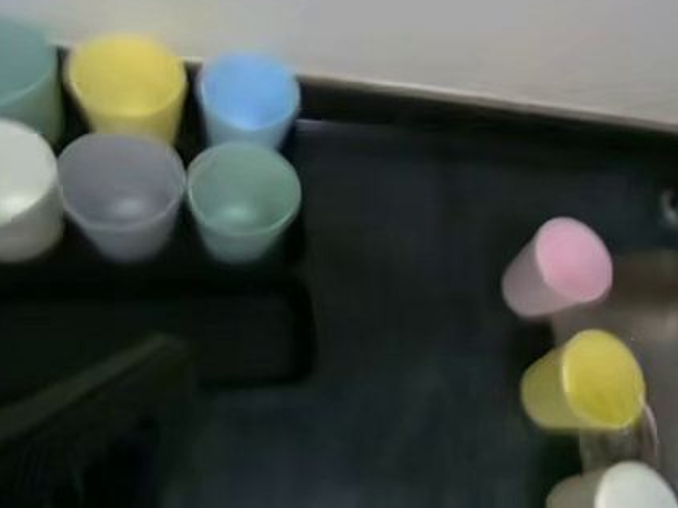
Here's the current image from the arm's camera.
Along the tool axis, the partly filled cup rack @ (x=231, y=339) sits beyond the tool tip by 24.3 cm.
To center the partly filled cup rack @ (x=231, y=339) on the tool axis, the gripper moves 15.8 cm left and 19.3 cm down.
